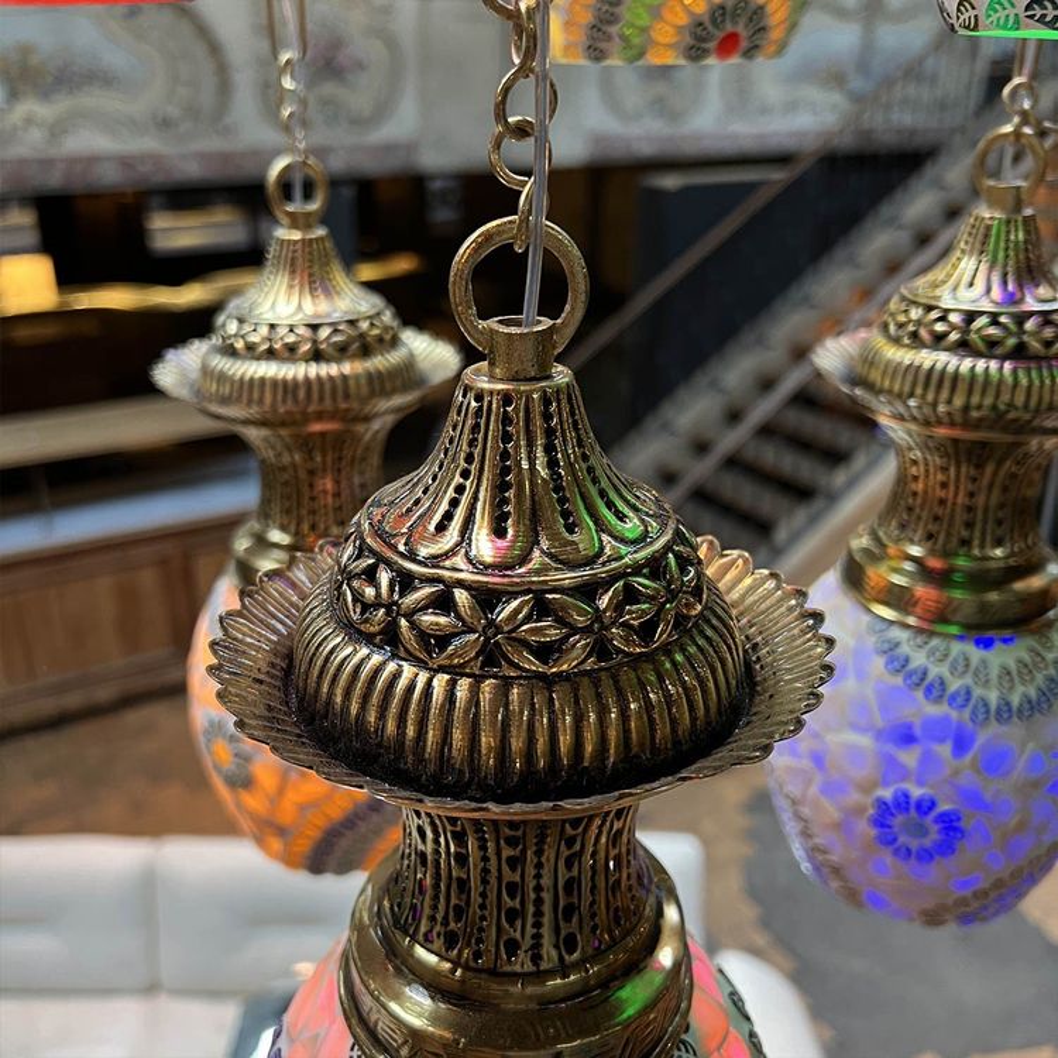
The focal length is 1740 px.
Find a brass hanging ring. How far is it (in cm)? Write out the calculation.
Pixel: (507, 237)
Edges: (449, 278), (587, 280)
Size in the image = sqrt((587 - 449)^2 + (280 - 278)^2) = 138 px
Actual size: about 3.3 cm
Depth = focal length * actual size / size in the image = 1740 * 3.3 / 138 = 41.6 cm
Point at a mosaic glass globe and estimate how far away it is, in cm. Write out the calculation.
Pixel: (275, 783)
Edges: (188, 656), (349, 871)
Size in the image = sqrt((349 - 188)^2 + (871 - 656)^2) = 269 px
Actual size: about 10.6 cm
Depth = focal length * actual size / size in the image = 1740 * 10.6 / 269 = 68.6 cm
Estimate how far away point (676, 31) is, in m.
0.58
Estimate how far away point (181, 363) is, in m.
0.74
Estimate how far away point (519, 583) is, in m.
0.42
